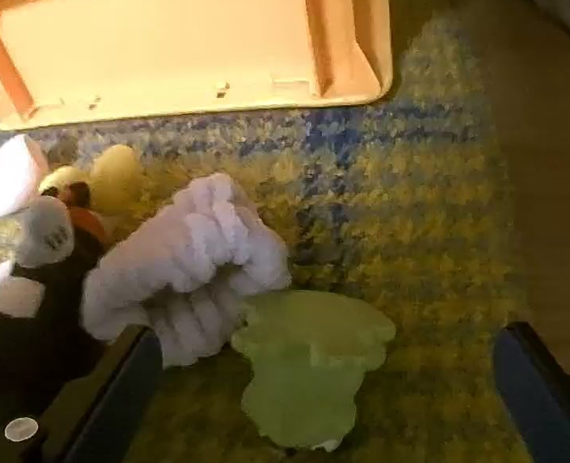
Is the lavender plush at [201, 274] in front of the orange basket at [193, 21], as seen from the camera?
yes
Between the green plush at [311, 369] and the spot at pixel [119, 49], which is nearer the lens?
the green plush at [311, 369]
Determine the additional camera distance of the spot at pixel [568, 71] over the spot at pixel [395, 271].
6.9 centimeters
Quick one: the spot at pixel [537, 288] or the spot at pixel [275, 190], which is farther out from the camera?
the spot at pixel [275, 190]
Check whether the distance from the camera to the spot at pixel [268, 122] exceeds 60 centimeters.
no
